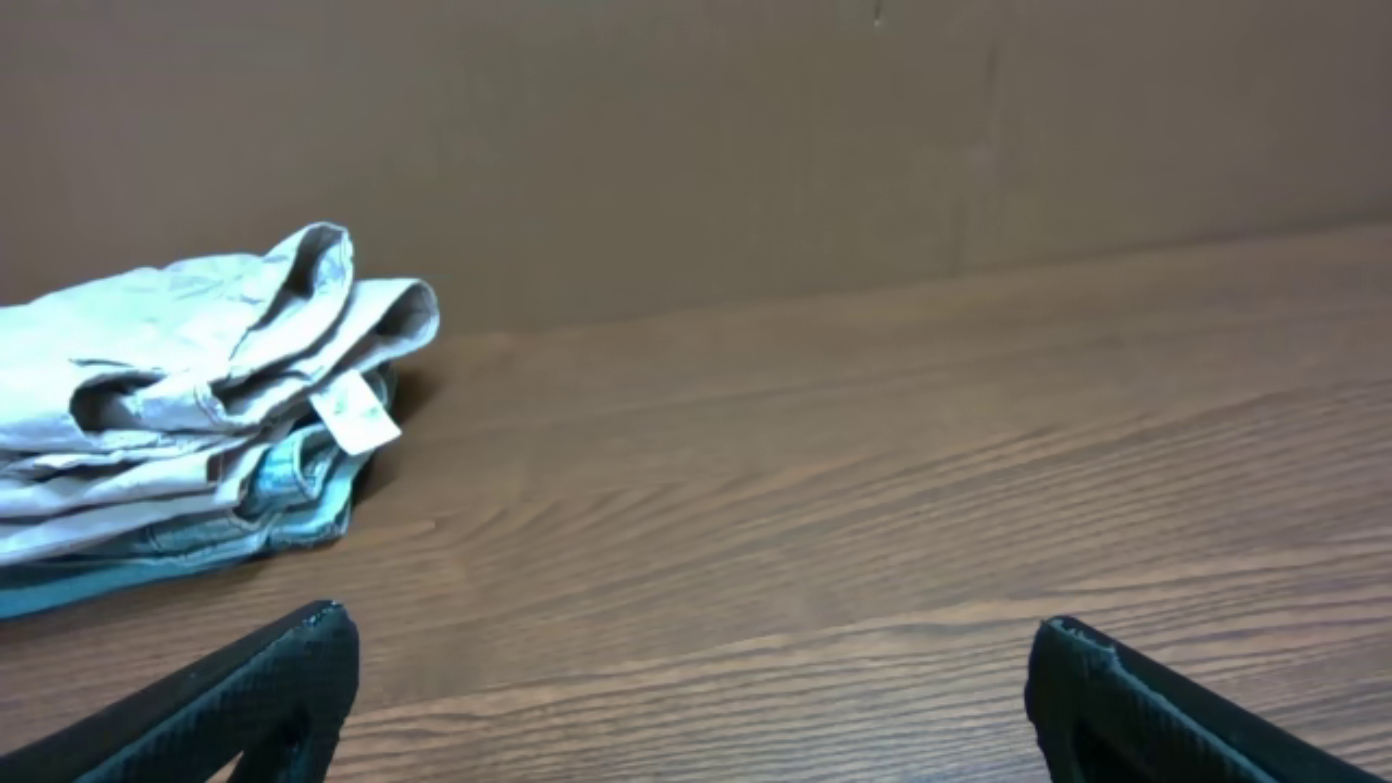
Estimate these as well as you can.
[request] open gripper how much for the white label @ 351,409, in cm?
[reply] 3.1cm.
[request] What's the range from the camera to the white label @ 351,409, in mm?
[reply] 403mm.
